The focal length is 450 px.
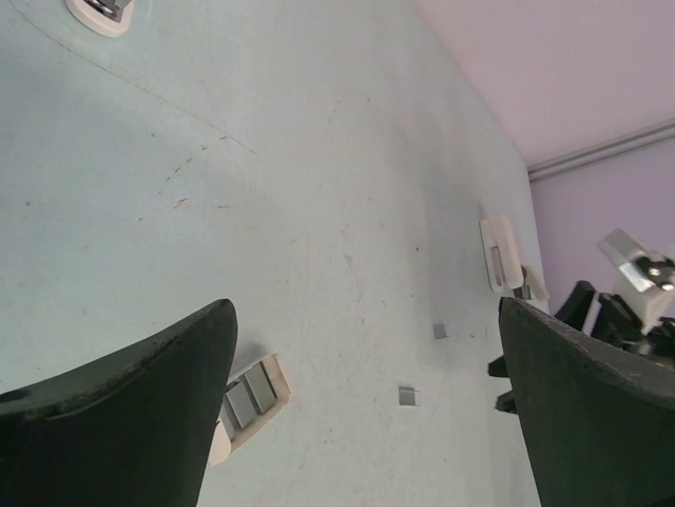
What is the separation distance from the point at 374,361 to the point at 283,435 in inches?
4.46

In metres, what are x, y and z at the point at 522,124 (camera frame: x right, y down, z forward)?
(0.358, -0.250, 0.849)

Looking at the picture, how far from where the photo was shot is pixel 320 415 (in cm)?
31.0

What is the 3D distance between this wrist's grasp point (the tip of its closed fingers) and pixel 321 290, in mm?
194

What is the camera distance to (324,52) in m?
0.420

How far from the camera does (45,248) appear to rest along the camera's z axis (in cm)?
20.6

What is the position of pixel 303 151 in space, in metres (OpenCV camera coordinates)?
(-0.026, -0.081, 0.362)

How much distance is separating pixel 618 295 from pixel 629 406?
1.133 ft

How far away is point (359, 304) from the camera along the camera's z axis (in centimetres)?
37.3

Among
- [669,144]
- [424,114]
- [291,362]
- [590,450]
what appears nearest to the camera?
[590,450]

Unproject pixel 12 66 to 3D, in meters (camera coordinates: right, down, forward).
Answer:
(-0.145, -0.084, 0.214)

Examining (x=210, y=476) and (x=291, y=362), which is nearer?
(x=210, y=476)

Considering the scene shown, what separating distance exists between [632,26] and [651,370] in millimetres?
763

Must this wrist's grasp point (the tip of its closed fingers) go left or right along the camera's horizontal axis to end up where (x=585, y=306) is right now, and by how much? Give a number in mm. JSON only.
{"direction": "right", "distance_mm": 211}

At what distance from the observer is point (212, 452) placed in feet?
0.740

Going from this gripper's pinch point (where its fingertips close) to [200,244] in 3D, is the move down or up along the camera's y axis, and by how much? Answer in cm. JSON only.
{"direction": "up", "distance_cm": 2.3}

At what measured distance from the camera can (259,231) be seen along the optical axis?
30.7cm

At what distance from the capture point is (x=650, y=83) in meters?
0.737

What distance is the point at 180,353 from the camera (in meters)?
0.109

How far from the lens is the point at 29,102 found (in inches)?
8.46

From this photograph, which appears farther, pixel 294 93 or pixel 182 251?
pixel 294 93

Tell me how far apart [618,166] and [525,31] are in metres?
0.393

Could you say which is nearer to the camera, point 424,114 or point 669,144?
point 424,114

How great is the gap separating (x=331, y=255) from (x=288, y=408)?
0.123m

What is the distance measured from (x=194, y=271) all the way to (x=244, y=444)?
0.101 m

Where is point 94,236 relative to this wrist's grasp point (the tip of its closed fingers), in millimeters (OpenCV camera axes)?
(-125, -27, 74)

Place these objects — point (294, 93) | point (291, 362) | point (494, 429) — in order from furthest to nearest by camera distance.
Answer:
point (494, 429) → point (294, 93) → point (291, 362)
